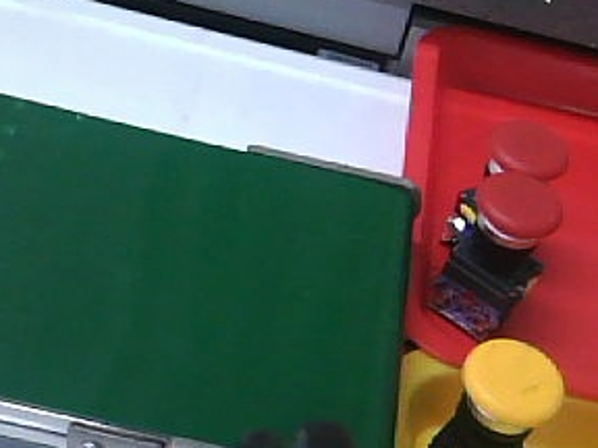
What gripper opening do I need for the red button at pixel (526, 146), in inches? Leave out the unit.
1.4
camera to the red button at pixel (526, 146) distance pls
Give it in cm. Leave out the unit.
46.6
